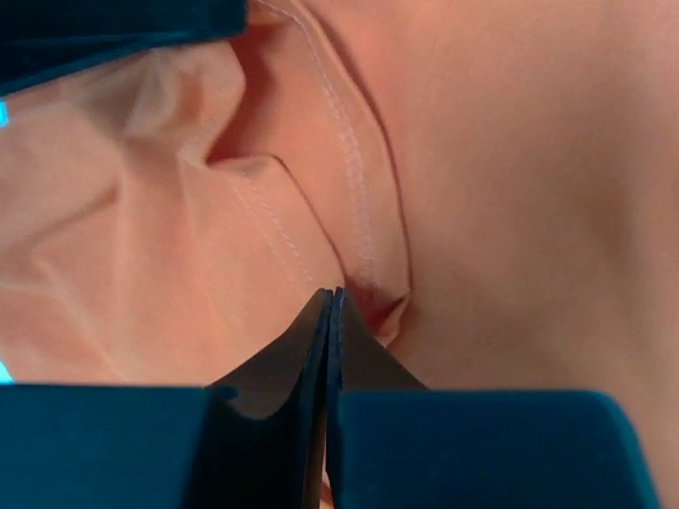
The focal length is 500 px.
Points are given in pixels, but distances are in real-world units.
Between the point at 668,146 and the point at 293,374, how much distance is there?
104 mm

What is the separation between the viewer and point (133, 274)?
20.0 centimetres

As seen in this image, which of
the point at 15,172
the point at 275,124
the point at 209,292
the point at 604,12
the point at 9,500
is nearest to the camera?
the point at 9,500

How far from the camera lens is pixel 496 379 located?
0.15m

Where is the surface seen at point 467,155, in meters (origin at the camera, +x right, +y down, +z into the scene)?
(0.036, -0.028, 0.141)

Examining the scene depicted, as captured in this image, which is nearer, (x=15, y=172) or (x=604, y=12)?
(x=604, y=12)

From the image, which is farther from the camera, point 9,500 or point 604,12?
point 604,12

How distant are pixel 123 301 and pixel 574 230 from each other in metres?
0.17

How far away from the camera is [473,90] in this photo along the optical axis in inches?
5.37

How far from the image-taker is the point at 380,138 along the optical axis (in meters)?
0.15

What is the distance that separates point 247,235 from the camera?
179 mm

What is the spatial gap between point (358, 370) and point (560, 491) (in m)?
0.06

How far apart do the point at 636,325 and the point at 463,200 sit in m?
0.06

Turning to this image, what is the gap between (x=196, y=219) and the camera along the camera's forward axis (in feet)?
0.61

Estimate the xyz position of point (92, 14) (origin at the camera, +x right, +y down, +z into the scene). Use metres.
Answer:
(-0.061, -0.059, 0.124)

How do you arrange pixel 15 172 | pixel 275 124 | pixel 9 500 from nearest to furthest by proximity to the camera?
1. pixel 9 500
2. pixel 275 124
3. pixel 15 172

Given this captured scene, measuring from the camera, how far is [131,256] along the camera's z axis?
0.652ft

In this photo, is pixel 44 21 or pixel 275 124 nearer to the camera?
pixel 44 21

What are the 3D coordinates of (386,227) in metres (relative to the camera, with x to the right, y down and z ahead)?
(0.015, -0.009, 0.155)

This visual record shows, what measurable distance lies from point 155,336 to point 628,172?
0.566ft

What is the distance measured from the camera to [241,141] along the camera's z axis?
6.81 inches

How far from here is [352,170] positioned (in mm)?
158

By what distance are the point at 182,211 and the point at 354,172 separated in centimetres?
7.1
